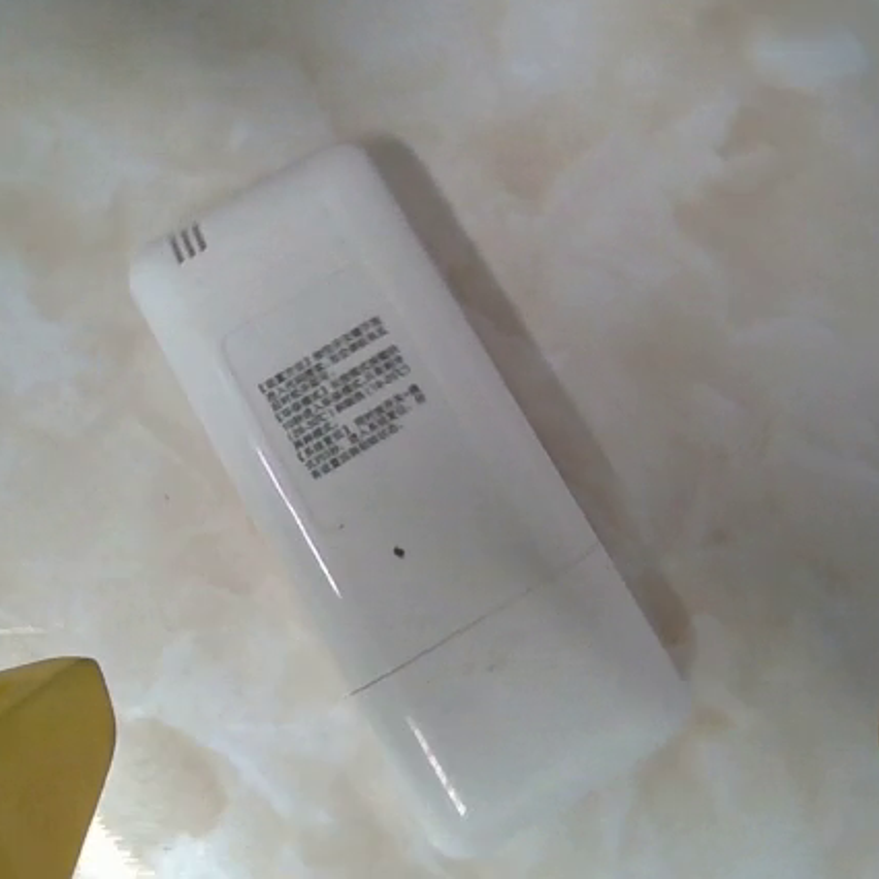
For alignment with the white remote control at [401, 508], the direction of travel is left.
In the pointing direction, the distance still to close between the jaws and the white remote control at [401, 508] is 53 millimeters.
